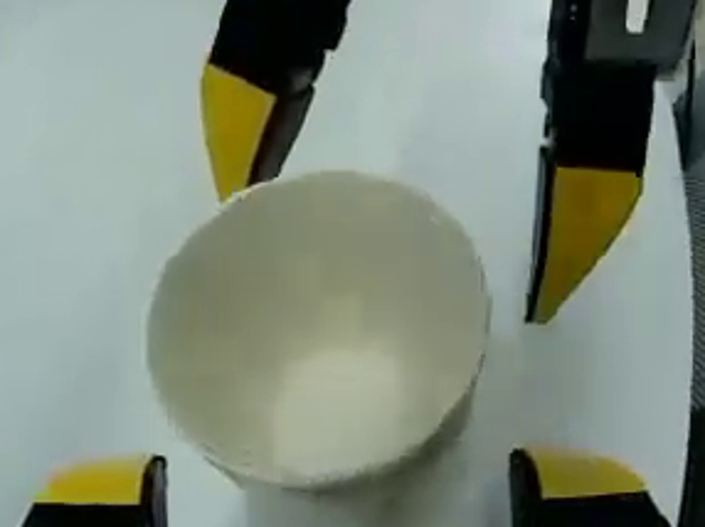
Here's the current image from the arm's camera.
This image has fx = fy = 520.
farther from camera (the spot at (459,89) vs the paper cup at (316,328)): The spot at (459,89)
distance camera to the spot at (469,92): 32.6 centimeters
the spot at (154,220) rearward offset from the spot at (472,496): 9.5 centimeters
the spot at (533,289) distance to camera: 12.6 centimeters
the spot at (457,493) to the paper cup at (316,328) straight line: 10.7 centimeters
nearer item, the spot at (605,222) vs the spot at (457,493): The spot at (605,222)
